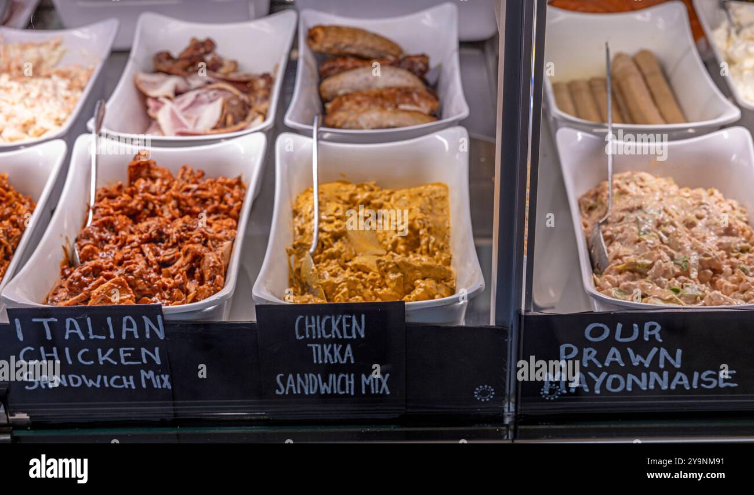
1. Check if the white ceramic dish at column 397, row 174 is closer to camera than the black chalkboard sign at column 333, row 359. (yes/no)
No
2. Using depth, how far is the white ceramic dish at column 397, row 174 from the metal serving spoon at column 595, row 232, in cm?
20.9
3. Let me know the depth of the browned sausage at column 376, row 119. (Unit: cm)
111.9
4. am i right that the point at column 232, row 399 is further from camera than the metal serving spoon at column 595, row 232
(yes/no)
No
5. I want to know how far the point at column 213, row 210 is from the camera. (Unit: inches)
40.6
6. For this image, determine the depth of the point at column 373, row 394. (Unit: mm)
865
